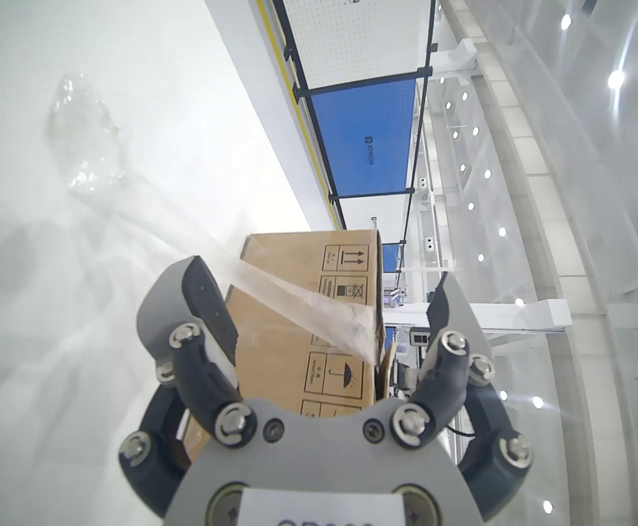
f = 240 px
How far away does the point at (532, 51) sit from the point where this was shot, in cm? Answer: 420.0 centimetres.
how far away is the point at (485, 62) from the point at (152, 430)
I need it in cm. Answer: 781.8 centimetres or so.
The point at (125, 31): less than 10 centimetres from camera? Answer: no
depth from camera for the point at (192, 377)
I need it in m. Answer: It's roughly 0.069 metres from the lens.
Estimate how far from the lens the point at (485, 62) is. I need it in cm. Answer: The camera is 508.4 centimetres from the point at (485, 62).
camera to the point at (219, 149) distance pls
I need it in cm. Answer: Looks like 25.1 centimetres.
